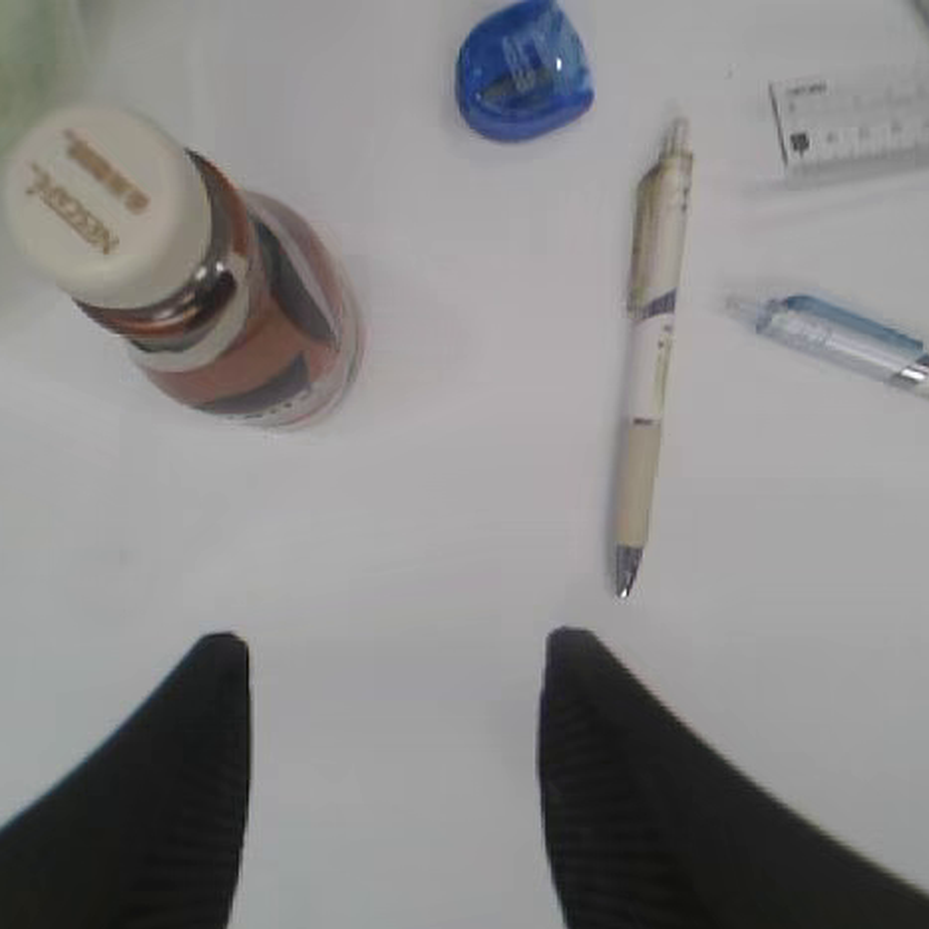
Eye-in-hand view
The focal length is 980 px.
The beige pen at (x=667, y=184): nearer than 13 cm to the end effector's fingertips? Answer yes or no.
no
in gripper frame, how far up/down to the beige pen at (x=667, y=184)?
up 3.9 cm
